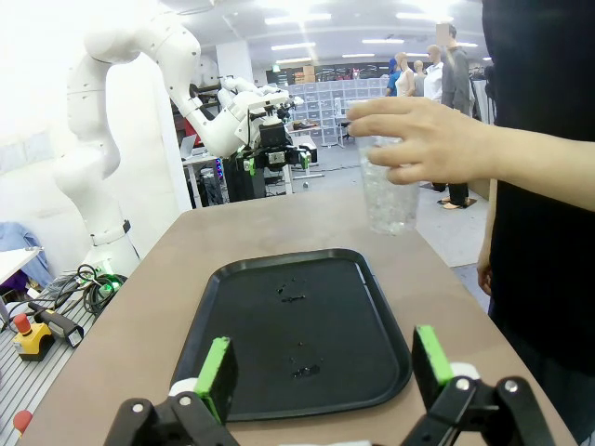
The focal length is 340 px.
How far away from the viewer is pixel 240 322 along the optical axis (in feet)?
1.435

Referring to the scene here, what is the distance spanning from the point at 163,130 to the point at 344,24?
4.421m

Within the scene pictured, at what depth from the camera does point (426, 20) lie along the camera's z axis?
4.574 m

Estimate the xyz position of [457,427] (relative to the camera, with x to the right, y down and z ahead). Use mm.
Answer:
(47, 55, 77)

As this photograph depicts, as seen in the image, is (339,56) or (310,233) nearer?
(310,233)

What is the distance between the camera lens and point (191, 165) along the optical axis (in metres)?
3.102

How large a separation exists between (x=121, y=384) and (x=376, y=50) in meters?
6.082

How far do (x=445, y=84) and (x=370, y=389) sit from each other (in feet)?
10.806

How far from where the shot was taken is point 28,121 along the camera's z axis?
1.701 metres

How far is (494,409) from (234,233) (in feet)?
2.383

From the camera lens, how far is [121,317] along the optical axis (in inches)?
19.38

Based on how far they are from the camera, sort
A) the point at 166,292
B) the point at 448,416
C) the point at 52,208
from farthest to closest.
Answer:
the point at 52,208
the point at 166,292
the point at 448,416

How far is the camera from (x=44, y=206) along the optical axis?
6.398ft

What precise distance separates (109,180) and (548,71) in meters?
2.119

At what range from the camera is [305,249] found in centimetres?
63.8

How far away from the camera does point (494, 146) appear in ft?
0.874

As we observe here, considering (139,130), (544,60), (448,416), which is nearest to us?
(448,416)

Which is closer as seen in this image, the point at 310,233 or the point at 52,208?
the point at 310,233

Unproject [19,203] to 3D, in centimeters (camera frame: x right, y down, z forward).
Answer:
(-199.9, -21.9, 191.2)

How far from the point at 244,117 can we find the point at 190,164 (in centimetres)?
262.3

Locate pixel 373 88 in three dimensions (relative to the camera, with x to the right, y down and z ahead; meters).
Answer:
(1.432, -2.536, 5.446)

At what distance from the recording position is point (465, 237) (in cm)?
255.8

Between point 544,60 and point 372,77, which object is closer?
point 544,60
